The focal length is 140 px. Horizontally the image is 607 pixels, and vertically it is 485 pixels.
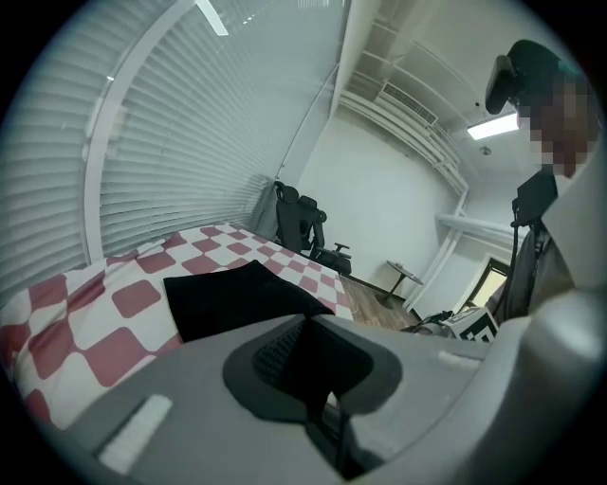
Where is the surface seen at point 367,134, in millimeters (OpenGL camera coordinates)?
(1079, 1908, -1993)

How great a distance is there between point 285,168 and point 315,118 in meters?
0.687

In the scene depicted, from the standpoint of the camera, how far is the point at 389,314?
6.919 ft

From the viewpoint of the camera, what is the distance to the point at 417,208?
90.20 inches

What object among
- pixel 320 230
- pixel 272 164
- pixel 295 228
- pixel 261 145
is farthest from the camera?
pixel 320 230

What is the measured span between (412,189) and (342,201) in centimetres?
139.2

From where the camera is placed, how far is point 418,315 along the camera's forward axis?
2.322 meters

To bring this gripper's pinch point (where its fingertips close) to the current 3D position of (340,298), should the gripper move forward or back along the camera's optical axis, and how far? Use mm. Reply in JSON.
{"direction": "forward", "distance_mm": 361}

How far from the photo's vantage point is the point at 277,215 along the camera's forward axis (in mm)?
944

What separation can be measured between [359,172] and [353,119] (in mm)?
977

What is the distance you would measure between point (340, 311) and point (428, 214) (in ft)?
10.272

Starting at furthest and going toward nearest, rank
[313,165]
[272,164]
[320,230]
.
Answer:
[313,165], [320,230], [272,164]

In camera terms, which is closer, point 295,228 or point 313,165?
point 295,228

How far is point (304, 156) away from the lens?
5.503 ft

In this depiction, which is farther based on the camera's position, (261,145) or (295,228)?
(295,228)

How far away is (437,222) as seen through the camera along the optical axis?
233.6cm

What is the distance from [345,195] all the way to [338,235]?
691 millimetres

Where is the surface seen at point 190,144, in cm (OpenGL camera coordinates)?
(-31.0, 27.1, -27.8)

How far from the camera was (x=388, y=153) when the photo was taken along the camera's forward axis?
81.45 inches

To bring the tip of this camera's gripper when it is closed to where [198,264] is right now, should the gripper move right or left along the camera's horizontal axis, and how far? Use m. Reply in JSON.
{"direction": "left", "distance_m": 0.277}

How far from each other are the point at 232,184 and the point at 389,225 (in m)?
2.595

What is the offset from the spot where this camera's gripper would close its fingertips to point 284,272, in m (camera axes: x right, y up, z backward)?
(-0.078, -0.042, -0.367)

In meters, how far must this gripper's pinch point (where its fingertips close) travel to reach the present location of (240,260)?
0.376

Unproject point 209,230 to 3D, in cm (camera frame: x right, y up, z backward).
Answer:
(-36.6, 5.3, -48.8)

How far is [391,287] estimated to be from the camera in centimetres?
269.8

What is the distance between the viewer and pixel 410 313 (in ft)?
8.041

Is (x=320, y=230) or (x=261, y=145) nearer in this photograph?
(x=261, y=145)
